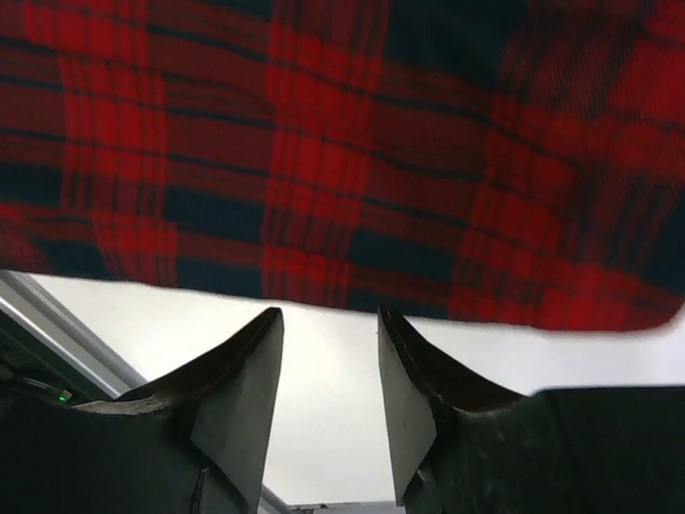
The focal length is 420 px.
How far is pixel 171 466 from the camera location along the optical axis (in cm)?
5.5

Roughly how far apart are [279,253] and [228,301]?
0.251ft

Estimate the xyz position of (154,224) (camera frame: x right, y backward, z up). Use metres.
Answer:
(-0.080, -0.178, 0.014)

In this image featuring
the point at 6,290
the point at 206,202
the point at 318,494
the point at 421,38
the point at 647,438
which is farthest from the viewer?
the point at 318,494

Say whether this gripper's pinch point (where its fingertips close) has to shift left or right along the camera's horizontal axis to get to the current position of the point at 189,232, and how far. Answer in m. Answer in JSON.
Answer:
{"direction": "left", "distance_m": 0.060}

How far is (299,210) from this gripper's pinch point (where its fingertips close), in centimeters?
4.5

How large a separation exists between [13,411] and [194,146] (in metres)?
0.144

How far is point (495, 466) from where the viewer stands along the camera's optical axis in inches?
1.63

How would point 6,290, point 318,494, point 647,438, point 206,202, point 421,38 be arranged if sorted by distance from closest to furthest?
point 647,438 < point 421,38 < point 206,202 < point 6,290 < point 318,494

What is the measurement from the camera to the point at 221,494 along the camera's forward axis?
0.074 metres

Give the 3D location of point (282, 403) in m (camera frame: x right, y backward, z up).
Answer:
(-0.044, -0.298, -0.103)

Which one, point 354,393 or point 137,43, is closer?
point 137,43

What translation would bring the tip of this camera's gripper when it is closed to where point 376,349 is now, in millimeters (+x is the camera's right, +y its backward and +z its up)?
(24, -101, -35)

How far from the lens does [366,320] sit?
0.236m

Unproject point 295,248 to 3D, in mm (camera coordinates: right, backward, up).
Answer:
(-20, -177, 4)

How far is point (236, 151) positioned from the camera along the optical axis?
162 millimetres

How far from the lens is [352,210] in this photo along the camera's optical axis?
0.546 ft

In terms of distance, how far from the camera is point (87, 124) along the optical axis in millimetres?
161

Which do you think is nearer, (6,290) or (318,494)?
(6,290)

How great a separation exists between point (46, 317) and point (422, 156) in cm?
25.7

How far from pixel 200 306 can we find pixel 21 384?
0.523 ft

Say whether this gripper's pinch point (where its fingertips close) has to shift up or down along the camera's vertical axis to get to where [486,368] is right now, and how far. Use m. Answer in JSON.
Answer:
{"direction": "down", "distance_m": 0.046}

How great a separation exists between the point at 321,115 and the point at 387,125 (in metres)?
0.024

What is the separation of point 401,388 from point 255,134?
0.112 meters

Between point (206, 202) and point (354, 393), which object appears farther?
point (354, 393)

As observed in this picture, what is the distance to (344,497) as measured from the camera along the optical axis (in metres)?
0.386

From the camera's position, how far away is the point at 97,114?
0.521 feet
